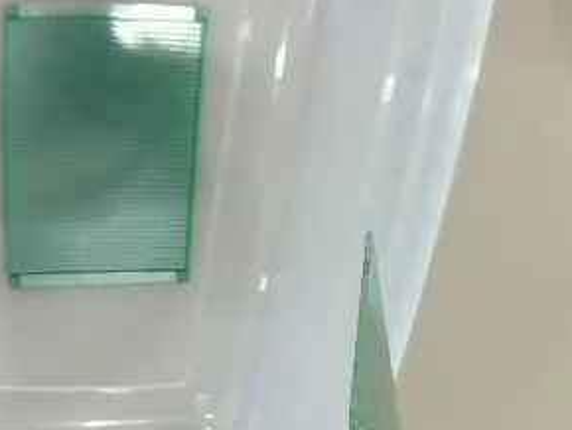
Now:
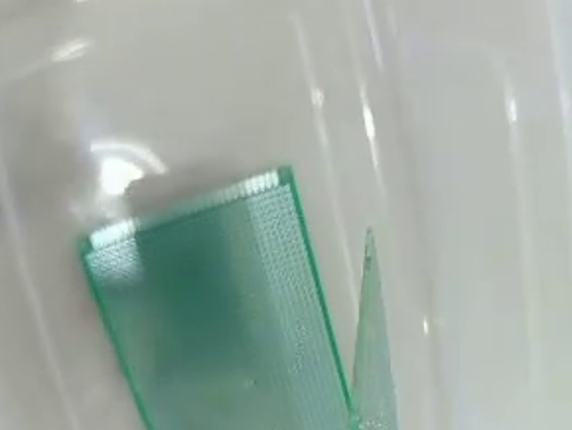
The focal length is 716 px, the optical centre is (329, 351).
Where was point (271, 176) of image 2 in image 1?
[189, 11]
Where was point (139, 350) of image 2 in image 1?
[23, 118]
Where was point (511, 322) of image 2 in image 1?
[345, 204]
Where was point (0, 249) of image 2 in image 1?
out of view
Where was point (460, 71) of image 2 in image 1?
out of view
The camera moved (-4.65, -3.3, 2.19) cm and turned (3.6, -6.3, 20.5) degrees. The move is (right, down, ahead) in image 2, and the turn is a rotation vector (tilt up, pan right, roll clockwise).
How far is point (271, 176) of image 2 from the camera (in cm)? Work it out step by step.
Same point in image 1: (189, 11)
Lens distortion: too large to triangulate
Estimated depth ≈ 25.5 cm
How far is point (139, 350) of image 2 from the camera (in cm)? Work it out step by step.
Same point in image 1: (23, 118)
Lens distortion: too large to triangulate
Estimated depth ≈ 25.6 cm
